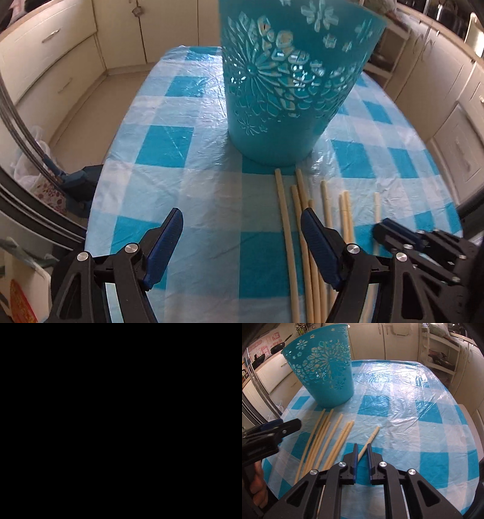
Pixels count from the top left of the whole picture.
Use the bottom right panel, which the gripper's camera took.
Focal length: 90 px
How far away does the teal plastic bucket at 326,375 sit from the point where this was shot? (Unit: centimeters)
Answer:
It's roughly 12.9 cm from the lens.
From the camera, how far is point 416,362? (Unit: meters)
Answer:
About 0.269 m from the camera.
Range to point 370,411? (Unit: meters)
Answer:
0.170 m or so.
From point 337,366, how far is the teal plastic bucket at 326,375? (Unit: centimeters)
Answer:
Around 2.4 cm.
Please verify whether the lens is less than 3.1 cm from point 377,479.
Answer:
No.
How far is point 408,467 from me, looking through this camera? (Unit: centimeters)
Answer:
About 10.2 cm from the camera.
